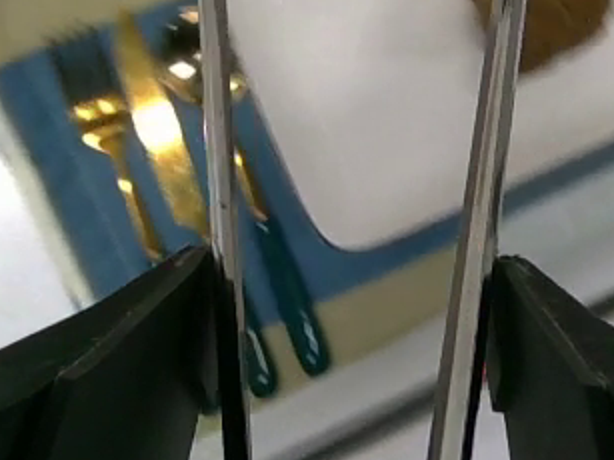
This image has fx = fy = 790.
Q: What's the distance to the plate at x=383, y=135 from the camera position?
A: 14.4 in
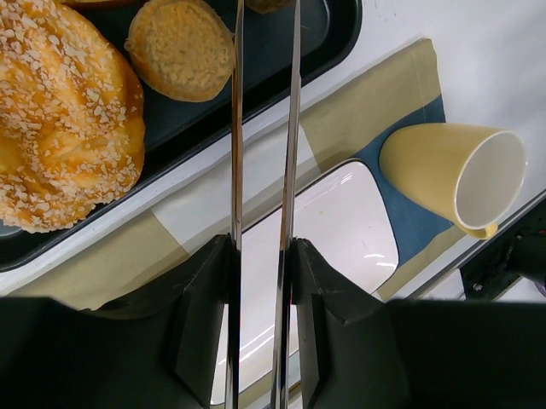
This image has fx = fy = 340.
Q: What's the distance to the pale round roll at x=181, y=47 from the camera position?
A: 8.0 in
